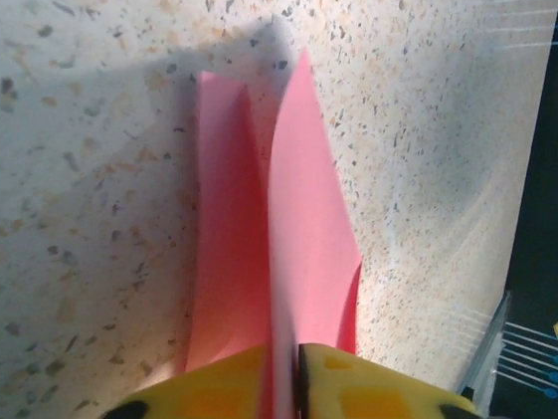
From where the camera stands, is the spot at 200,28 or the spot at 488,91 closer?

the spot at 200,28

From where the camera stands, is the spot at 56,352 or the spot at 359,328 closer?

the spot at 56,352

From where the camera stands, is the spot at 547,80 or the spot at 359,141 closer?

the spot at 359,141

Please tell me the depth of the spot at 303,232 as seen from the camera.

approx. 12.1 cm

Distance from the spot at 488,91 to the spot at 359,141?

approx. 18.0 cm

